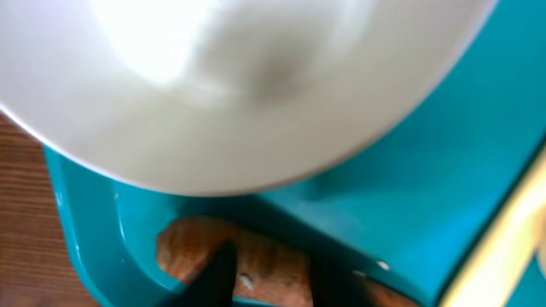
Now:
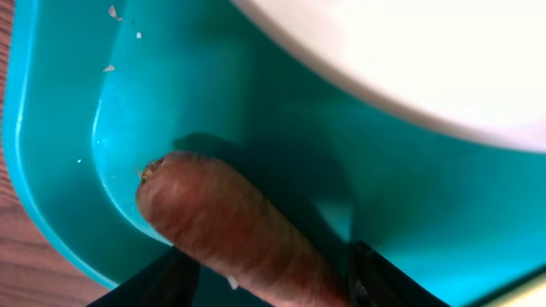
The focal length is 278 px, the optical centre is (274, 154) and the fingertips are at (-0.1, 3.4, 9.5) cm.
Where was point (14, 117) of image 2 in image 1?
[74, 245]
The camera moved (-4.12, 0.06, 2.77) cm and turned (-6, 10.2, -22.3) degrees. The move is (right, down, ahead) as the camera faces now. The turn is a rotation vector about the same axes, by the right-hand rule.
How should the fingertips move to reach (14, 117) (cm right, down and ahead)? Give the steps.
Same point in image 1: (74, 245)
Lens distortion: small
Corrected for the turn = (74, 245) rotated by (6, -10.2, 22.3) degrees = (-27, 122)
Disparity in x = -27 − 14 = -41 px
Pixels from centre = -27 − 274 = -301 px
Depth = (focal length × move right − pixels from centre × move ahead) / disparity = (278 × (-4.12) − (-301) × 2.77) / (-41) = (-1145.36 − (-833.77)) / (-41) = -311.59 / (-41) = 7.6 cm
Right of the camera = (x − centre x) × depth / focal length = (14 − 274) × 7.6 / 278 = -7.1 cm
Down from the camera = (y − centre y) × depth / focal length = (117 − 154) × 7.6 / 278 = -1.0 cm
From the fingertips = (right, down, depth) − fingertips = (-7.1, -1.0, 7.6) − (-0.1, 3.4, 9.5) = (-7.0, -4.4, -1.9) cm
If I closed now, would that point be between the fingertips? no
